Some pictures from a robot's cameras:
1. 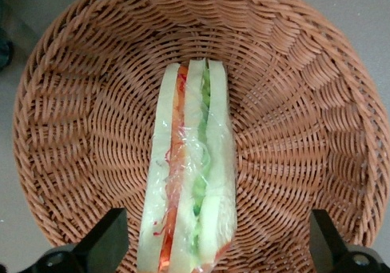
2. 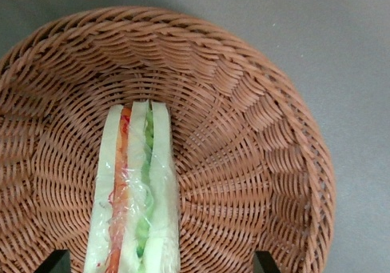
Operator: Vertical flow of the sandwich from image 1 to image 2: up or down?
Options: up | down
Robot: down
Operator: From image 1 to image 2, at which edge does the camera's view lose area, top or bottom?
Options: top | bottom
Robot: bottom
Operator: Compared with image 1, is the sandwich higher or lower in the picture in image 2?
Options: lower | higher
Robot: lower
